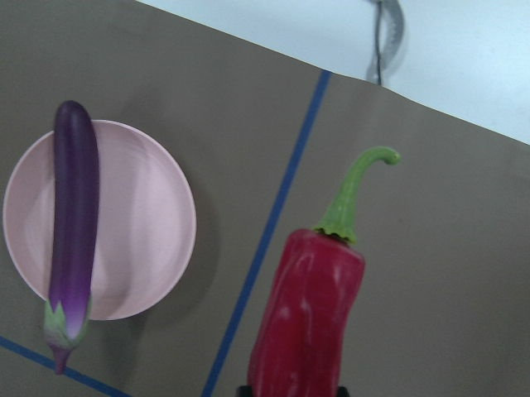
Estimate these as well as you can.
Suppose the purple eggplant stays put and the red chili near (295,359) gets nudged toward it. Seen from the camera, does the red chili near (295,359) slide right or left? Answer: Left
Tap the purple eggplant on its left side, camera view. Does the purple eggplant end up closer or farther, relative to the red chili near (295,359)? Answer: Closer
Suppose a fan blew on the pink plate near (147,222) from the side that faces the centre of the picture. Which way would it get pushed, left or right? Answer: Left
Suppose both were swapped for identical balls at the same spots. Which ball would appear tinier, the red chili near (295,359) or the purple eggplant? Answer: The purple eggplant
